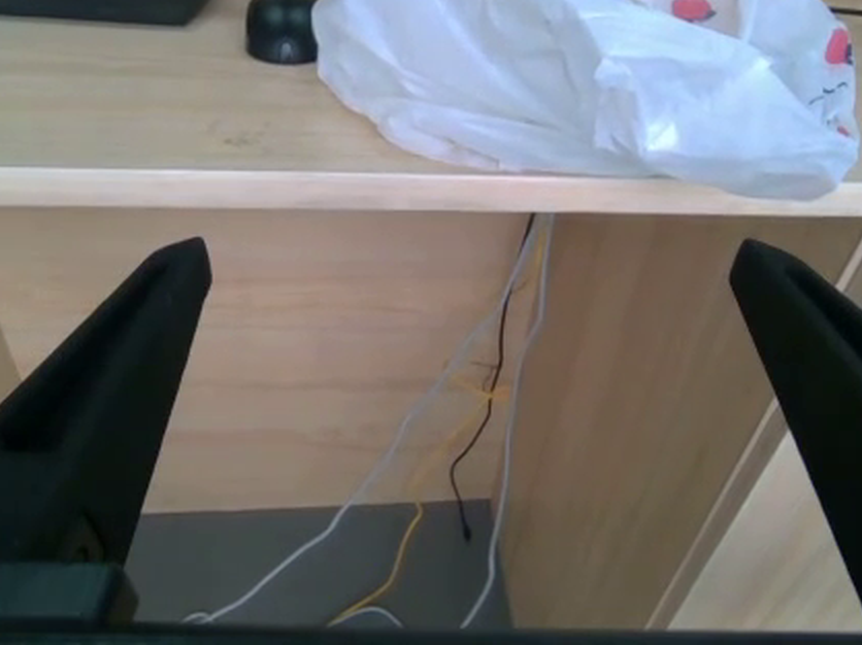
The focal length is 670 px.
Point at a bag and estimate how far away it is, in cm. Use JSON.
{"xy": [592, 38], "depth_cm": 21.6}
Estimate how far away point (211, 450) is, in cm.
102.0
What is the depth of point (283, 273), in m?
0.829
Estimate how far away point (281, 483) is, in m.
1.083
